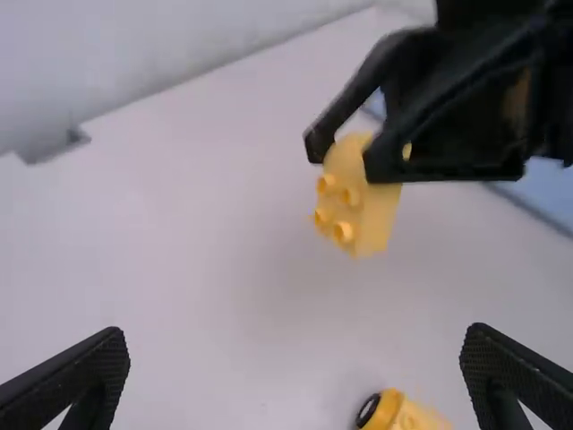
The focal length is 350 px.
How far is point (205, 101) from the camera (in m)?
0.464
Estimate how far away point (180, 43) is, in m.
0.461
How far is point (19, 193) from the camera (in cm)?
32.1
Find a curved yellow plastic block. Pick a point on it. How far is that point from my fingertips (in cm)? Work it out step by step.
Where the fingertips would meet: at (295, 345), depth ≈ 9.5 cm
Curved yellow plastic block: at (354, 212), depth ≈ 14.6 cm
Ahead = object depth - fingertip depth = 14.6 - 9.5 = 5.1 cm
Right of the fingertips ≈ 2.5 cm
Down from the fingertips ≈ -3.7 cm
Straight-line distance = sqrt(ahead^2 + right^2 + down^2) = sqrt(5.1^2 + 2.5^2 + (-3.7)^2) = 6.8 cm
